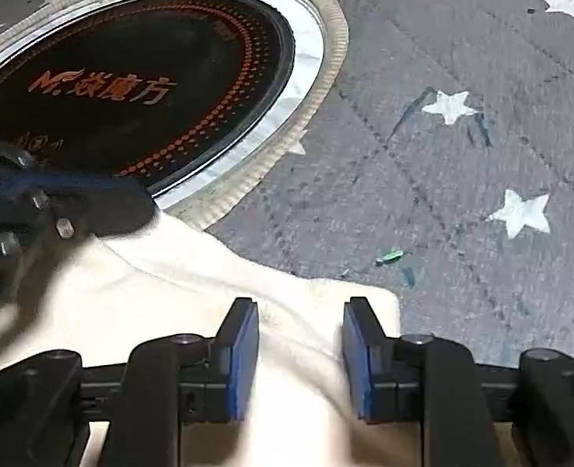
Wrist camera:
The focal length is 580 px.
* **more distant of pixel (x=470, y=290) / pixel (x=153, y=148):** Pixel (x=153, y=148).
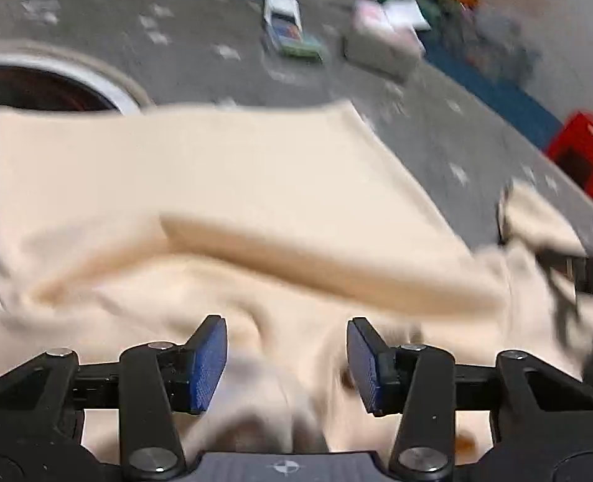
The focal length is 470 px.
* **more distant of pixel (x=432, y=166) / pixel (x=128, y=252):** Pixel (x=432, y=166).
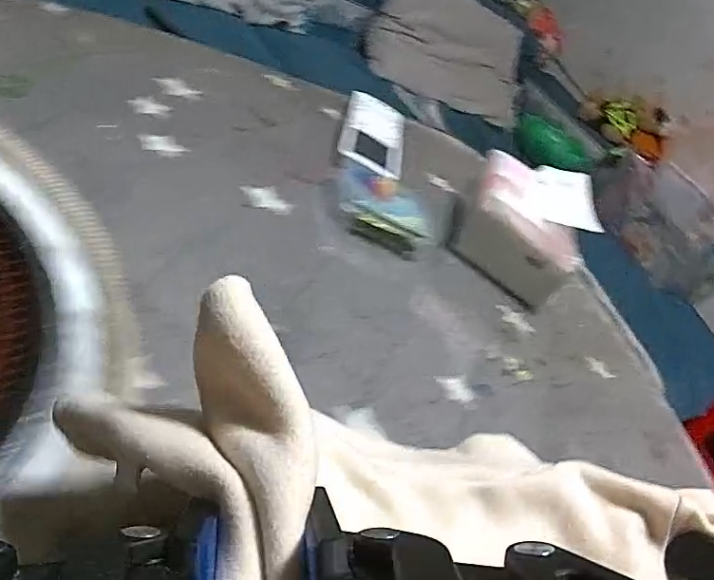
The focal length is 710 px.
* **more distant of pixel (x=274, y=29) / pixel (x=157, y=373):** Pixel (x=274, y=29).
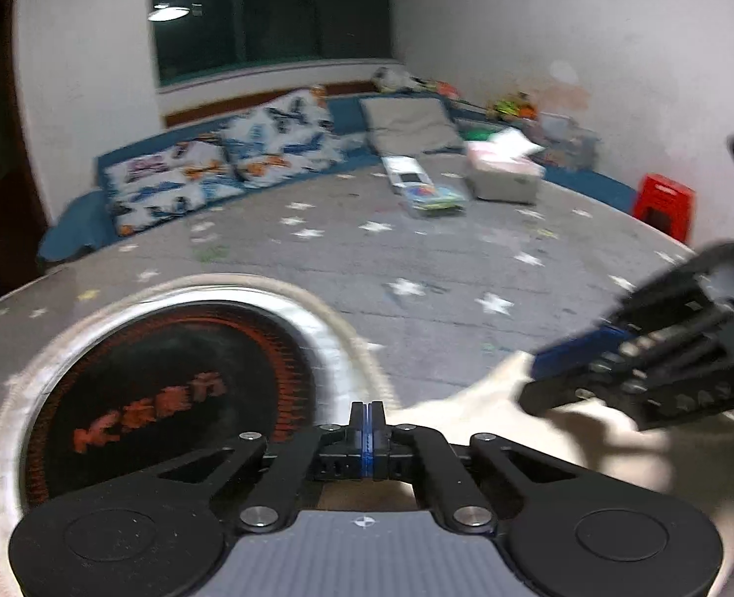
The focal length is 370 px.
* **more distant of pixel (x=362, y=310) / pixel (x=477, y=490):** Pixel (x=362, y=310).
